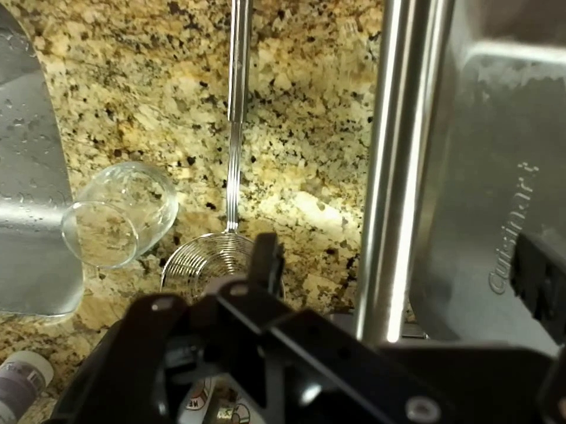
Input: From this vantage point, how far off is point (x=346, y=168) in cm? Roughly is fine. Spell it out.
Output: forty-five centimetres
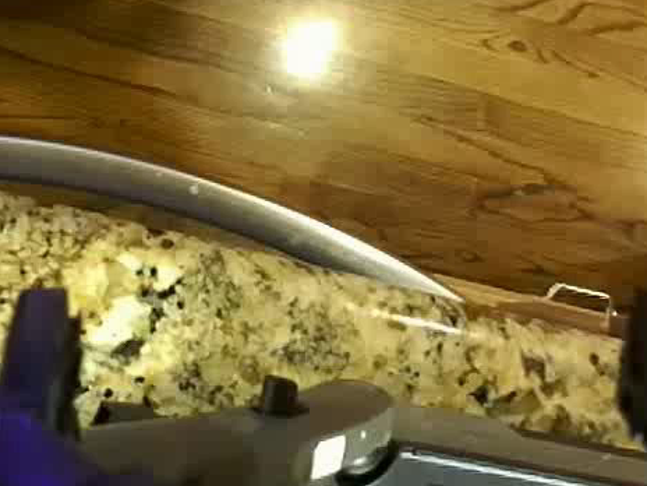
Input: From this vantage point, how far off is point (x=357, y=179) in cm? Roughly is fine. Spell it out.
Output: one hundred forty-three centimetres
